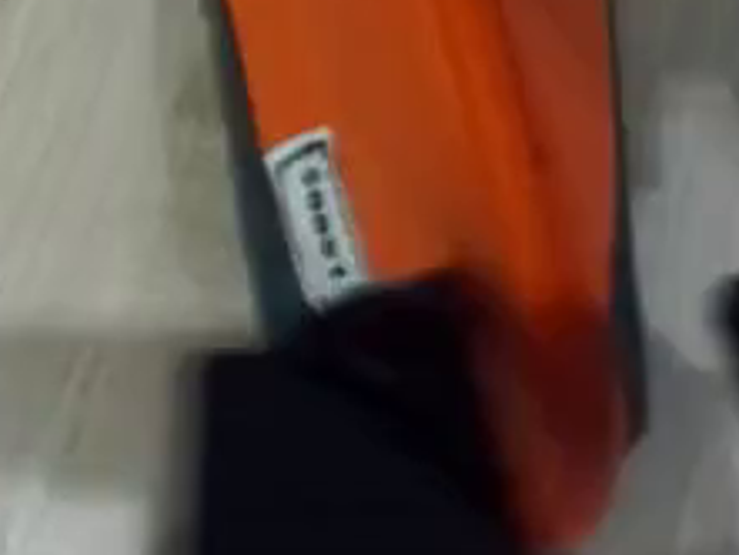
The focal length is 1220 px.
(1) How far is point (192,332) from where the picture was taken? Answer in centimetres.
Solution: Around 26.6cm.
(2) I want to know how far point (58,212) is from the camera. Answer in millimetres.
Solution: I'd say 266mm.
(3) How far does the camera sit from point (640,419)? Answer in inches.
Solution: Point (640,419) sits about 10.9in away.
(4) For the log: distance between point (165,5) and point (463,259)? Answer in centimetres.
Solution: They're about 11.5cm apart.
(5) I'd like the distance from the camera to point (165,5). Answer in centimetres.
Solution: Roughly 27.9cm from the viewpoint.
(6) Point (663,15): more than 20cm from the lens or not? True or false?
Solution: True.
